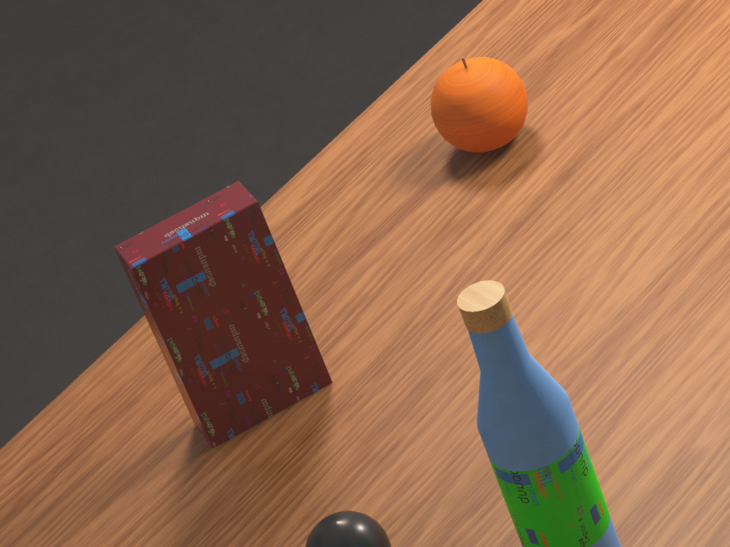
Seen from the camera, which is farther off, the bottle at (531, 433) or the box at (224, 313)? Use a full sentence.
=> Looking at the bottle at (531, 433) and the box at (224, 313), the one further back is the box.
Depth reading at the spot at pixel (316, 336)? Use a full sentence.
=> Relative to the camera, the spot at pixel (316, 336) sits at a depth of 2.04 m.
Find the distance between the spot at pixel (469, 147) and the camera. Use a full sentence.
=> The camera is separated from the spot at pixel (469, 147) by 2.15 m.
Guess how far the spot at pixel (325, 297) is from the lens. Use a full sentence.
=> The distance between the lens and the spot at pixel (325, 297) is 2.08 m.
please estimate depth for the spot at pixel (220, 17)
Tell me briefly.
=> The spot at pixel (220, 17) sits 4.27 m from the camera.
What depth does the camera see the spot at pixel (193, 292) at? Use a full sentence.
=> The distance between the lens and the spot at pixel (193, 292) is 1.90 m.
